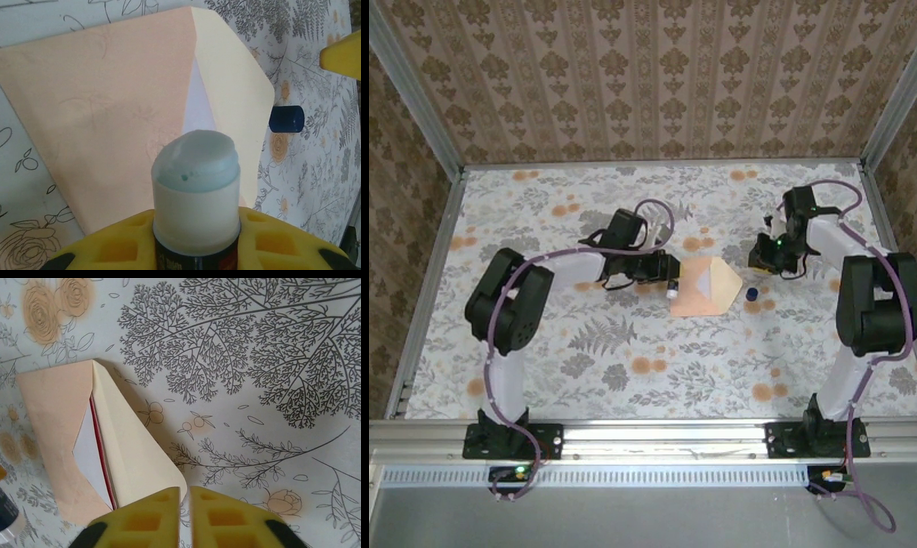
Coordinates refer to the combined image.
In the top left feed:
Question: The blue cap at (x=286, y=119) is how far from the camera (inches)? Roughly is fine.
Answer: Approximately 9 inches.

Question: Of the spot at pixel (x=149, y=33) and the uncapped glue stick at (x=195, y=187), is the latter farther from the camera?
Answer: no

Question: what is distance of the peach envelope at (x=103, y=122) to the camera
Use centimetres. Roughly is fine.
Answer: The depth is 12 centimetres.

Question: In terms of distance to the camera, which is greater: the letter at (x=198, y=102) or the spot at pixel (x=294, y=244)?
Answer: That would be the letter at (x=198, y=102).

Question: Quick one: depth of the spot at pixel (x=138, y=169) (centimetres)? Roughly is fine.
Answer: It's roughly 14 centimetres from the lens.

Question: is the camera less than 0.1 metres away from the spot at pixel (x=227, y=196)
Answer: yes

